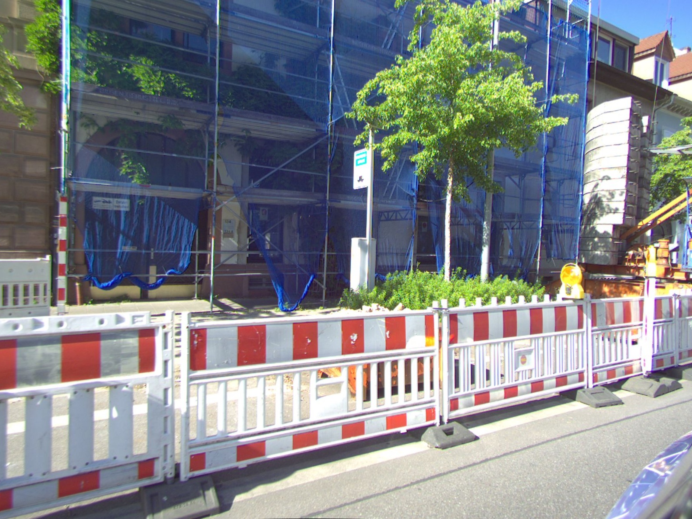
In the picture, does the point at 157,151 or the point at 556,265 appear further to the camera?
the point at 556,265

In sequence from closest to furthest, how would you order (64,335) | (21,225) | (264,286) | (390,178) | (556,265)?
(64,335)
(21,225)
(264,286)
(390,178)
(556,265)

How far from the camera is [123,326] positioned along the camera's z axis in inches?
268

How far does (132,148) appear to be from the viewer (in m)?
7.44

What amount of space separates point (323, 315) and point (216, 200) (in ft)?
10.1

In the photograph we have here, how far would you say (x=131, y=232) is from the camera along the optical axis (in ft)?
24.5

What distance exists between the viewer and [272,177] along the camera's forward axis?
1031cm

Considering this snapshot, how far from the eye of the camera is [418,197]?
1304 centimetres

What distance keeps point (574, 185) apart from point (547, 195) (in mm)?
4532

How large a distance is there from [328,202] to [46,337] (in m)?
5.88

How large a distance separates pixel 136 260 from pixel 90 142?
2900 millimetres

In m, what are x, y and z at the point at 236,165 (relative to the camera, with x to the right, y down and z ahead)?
(-2.64, -2.18, 10.15)

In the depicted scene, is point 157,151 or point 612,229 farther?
point 612,229

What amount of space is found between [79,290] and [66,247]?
1.73m

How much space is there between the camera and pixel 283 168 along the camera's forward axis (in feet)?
29.6

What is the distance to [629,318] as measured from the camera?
5.47m

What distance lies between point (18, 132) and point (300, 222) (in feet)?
20.4

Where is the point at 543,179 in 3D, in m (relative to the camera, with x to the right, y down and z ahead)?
(7.20, -2.84, 16.31)

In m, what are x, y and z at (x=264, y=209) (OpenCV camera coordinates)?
(-1.71, -0.98, 8.77)

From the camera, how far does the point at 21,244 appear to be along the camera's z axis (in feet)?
25.6

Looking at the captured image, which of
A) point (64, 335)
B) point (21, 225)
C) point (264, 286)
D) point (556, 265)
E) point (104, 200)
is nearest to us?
point (64, 335)

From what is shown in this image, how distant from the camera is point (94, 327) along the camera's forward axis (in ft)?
21.7

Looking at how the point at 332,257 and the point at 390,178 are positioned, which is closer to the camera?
the point at 332,257
